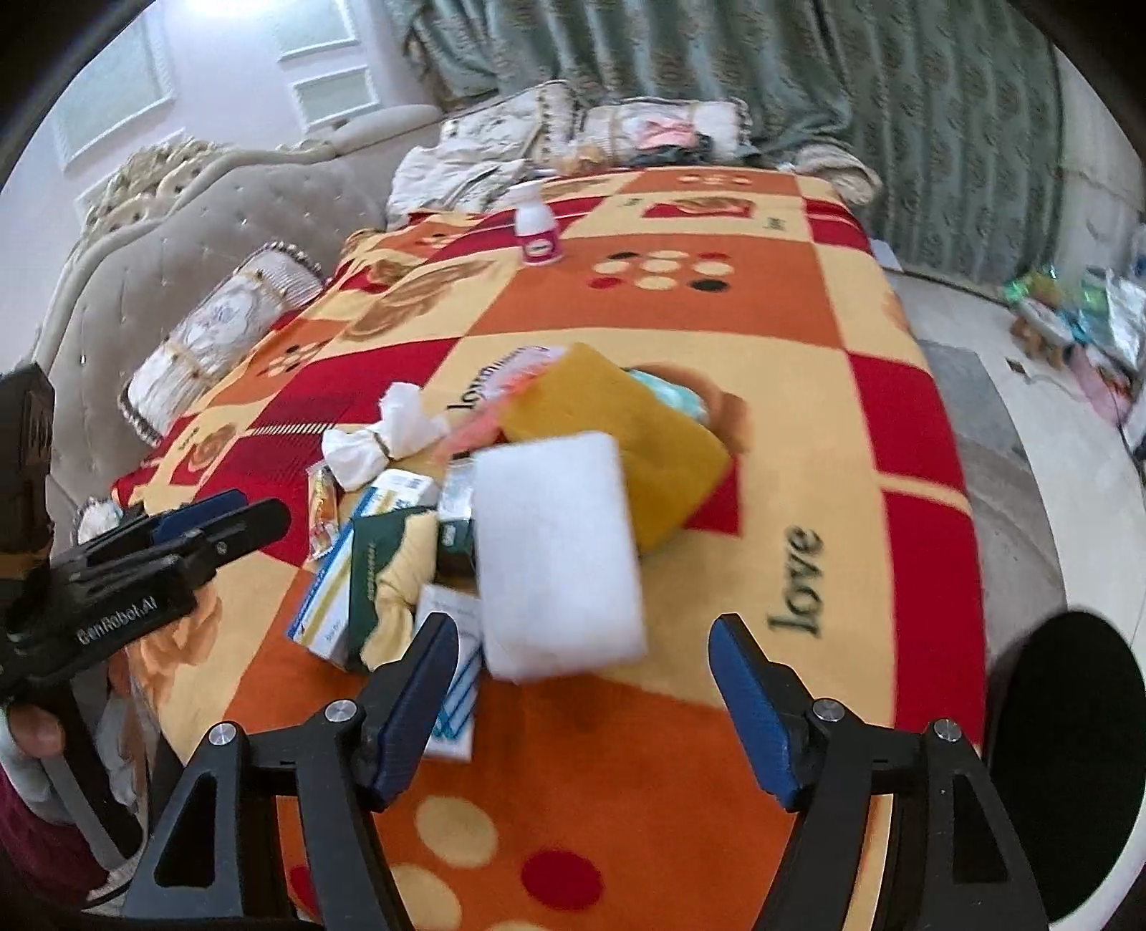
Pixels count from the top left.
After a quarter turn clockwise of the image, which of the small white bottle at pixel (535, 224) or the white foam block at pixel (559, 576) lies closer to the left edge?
the white foam block
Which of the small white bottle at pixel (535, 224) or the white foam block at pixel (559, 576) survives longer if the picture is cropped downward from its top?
the white foam block
